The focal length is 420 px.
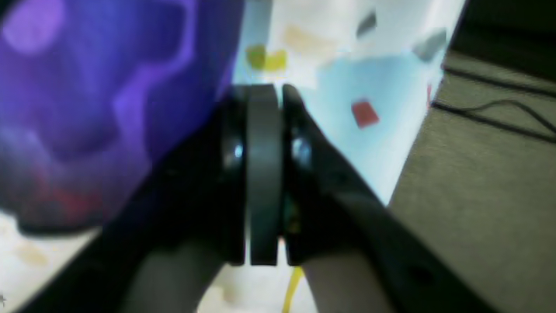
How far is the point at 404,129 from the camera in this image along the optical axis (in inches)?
5.10

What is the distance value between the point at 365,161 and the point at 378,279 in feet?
0.24

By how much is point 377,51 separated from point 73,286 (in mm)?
102

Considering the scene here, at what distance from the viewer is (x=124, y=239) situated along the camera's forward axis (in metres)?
0.07

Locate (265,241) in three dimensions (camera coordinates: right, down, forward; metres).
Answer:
(-0.003, 0.020, 0.099)

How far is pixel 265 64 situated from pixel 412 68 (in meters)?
0.04

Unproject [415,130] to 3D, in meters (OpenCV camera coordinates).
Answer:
(0.042, -0.008, 0.130)

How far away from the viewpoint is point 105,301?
5.9 cm

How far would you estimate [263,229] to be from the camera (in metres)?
0.10

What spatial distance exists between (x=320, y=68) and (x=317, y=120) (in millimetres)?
16

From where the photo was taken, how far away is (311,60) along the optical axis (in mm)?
130

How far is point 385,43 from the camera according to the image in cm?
12.6

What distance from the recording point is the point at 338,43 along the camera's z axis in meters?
0.13

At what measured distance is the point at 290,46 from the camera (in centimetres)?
12.9

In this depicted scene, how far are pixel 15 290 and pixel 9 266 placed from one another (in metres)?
0.01

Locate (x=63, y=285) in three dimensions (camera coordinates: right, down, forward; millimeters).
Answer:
(-31, 19, 61)

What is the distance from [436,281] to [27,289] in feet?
0.48

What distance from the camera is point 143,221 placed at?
7.4 centimetres
